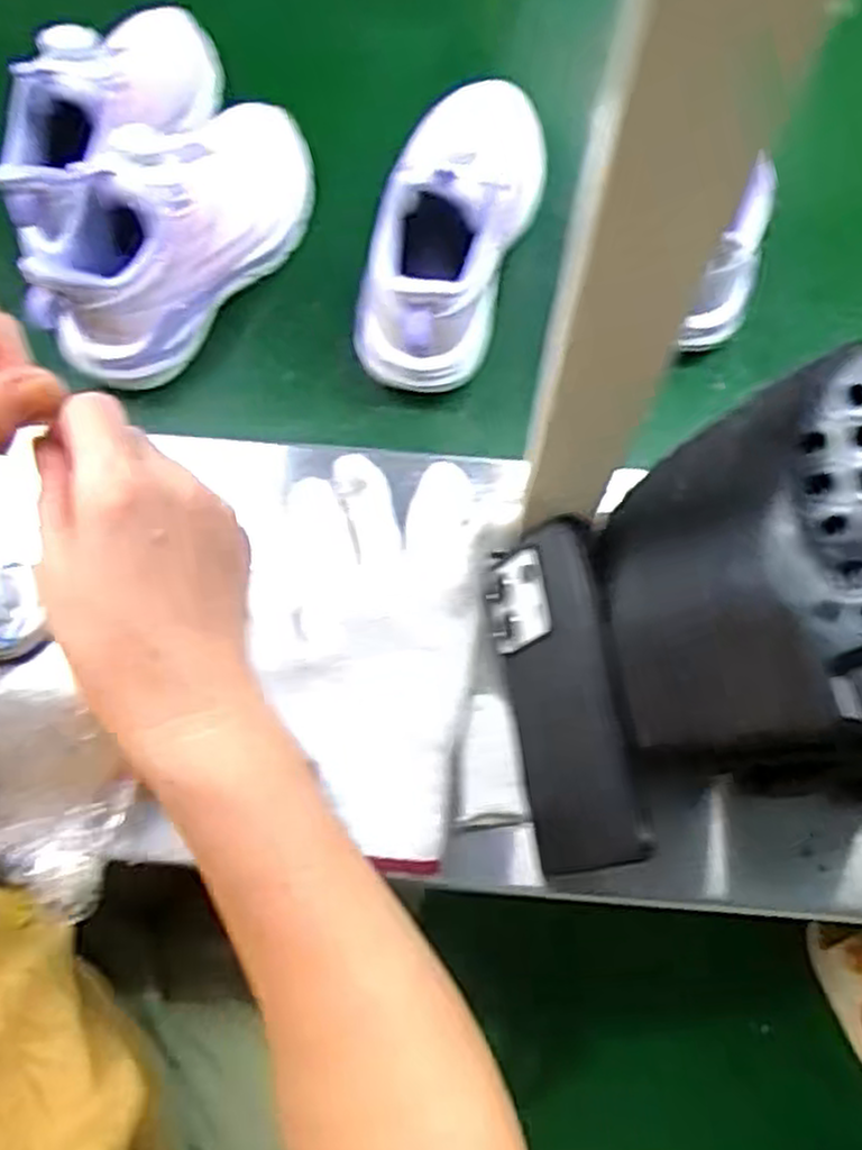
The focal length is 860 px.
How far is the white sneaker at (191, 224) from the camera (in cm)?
51.4
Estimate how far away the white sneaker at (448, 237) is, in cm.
51.7
